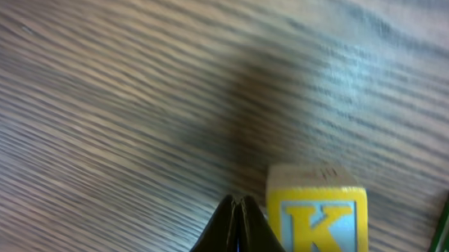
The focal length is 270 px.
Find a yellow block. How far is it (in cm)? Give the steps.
Pixel: (316, 195)
Edges: (268, 212), (367, 212)
Size in pixels = 367 - 268 = 99 px
Physical size ≈ 3.1 cm
Depth = focal length × physical size / size in pixels = 270 × 3.1 / 99 = 8.5 cm
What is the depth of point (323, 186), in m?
0.086
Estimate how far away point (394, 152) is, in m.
0.104
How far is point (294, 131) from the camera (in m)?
0.110
